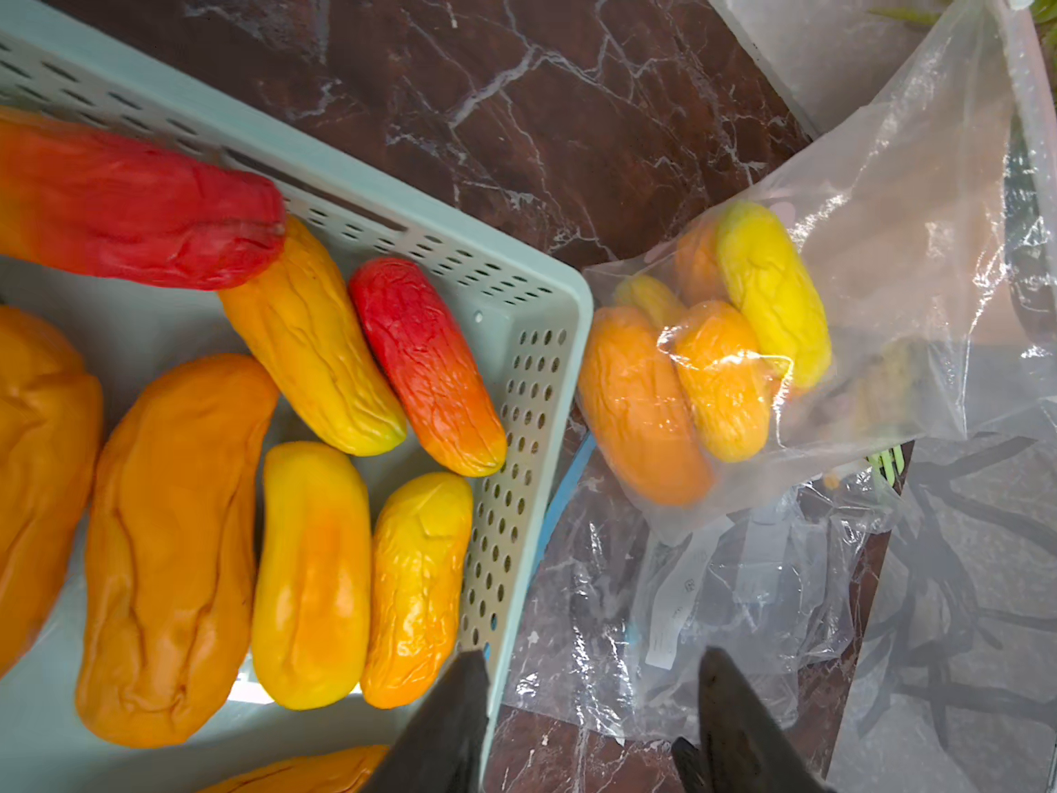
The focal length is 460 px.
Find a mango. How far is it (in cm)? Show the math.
Position in the image: (419, 587)
Edges: (372, 585), (460, 596)
Apparent span = sqrt((460 - 372)**2 + (596 - 585)**2) = 89 px
Actual span ~ 4.5 cm
Depth = focal length * actual span / apparent span = 460 * 4.5 / 89 = 23.3 cm
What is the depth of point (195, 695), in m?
0.193
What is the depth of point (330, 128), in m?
0.242
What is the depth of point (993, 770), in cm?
54.9
